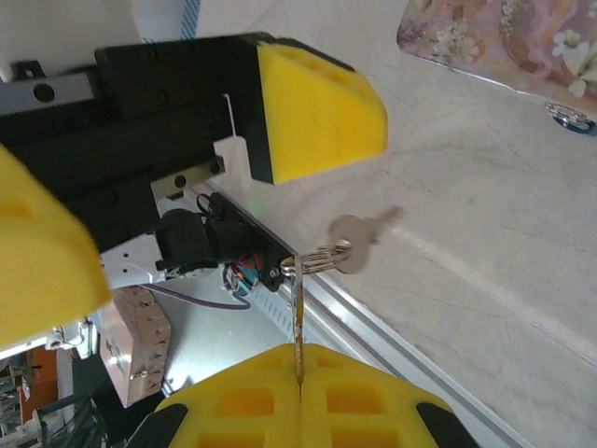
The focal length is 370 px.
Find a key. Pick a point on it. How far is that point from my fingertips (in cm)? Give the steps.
Where the fingertips would meet: at (300, 363), depth ≈ 9.3 cm
Key: at (349, 231), depth ≈ 42.7 cm
Ahead = object depth − fingertip depth = 42.7 − 9.3 = 33.4 cm
Right of the fingertips ≈ 6.3 cm
Down from the fingertips ≈ -2.8 cm
Straight-line distance = √(ahead² + right² + down²) = √(33.4² + 6.3² + (-2.8)²) = 34.1 cm
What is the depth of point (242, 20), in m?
0.516
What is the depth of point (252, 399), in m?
0.072
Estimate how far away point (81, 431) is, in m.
3.090
